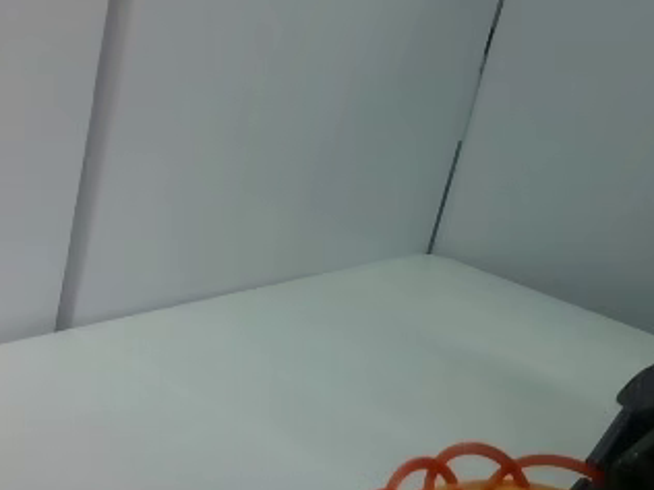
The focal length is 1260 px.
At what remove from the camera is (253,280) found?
2.507 ft

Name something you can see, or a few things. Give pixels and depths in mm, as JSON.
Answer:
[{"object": "grey wall", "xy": [106, 56], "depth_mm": 587}]

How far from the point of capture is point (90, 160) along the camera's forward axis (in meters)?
0.603

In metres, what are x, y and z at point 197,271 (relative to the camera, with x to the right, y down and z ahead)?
(-0.073, 0.015, 0.712)

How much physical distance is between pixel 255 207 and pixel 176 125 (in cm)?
10.4

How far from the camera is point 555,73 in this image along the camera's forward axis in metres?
0.916

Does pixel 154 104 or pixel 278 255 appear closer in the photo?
pixel 154 104

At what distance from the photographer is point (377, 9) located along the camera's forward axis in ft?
2.553

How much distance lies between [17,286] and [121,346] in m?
0.062

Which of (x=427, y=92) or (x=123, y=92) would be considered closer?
(x=123, y=92)

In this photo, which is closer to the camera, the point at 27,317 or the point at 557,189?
the point at 27,317

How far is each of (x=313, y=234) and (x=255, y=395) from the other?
22.2 cm

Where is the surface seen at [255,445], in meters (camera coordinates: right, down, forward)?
(-0.031, 0.088, 0.546)

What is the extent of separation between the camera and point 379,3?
2.551 feet

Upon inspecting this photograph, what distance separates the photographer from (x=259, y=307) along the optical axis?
0.739m

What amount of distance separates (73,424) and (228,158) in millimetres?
219

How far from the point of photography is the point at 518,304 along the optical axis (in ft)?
2.897

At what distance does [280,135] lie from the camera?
2.412 feet
